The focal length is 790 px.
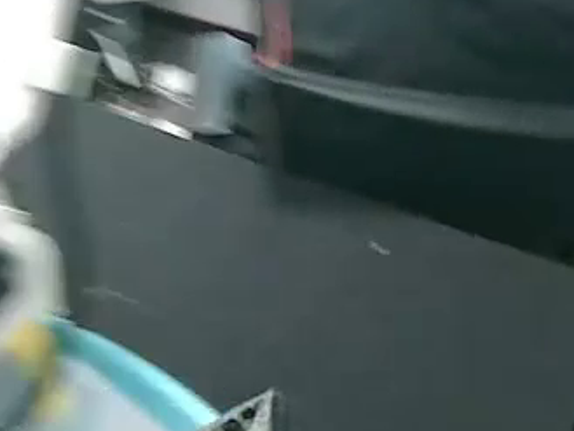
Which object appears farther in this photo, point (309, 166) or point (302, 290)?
point (309, 166)

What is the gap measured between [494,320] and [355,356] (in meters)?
0.089

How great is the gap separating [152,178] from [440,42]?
0.239 meters

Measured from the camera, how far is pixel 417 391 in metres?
0.416

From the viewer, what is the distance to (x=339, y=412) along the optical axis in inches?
15.97

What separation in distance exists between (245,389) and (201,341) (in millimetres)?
48

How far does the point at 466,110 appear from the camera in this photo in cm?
57.7

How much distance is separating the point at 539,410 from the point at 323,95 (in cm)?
28.7

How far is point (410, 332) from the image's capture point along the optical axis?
454 mm

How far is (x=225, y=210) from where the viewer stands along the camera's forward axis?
0.569 meters

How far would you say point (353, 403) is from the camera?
1.348 feet

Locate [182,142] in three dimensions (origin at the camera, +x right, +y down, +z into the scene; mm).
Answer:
(-84, -58, 651)

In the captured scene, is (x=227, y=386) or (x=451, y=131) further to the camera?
(x=451, y=131)

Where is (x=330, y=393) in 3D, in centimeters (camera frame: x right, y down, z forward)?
(2.3, 9.5, 41.8)

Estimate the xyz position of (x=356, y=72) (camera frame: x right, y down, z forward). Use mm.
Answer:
(56, -114, 637)

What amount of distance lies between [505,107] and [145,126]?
11.53 inches

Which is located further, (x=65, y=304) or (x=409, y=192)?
(x=409, y=192)

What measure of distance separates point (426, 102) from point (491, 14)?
7.6 centimetres

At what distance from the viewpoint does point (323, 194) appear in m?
0.581

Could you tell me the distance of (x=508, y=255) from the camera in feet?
1.668

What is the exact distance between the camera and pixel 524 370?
1.390 ft
